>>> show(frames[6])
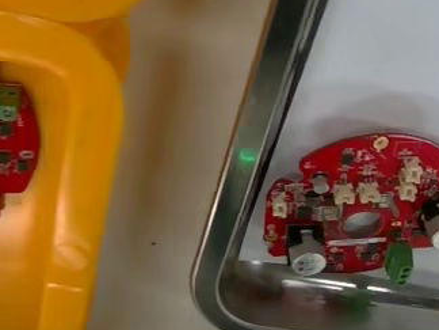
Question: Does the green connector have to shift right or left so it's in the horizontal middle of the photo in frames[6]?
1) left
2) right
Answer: 1) left

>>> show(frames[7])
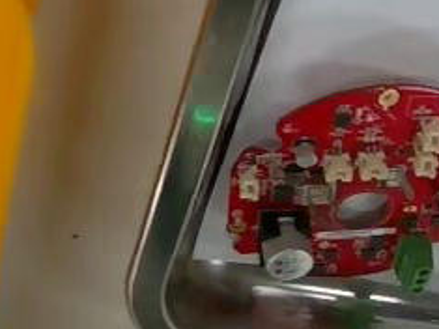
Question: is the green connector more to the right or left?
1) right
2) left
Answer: 1) right

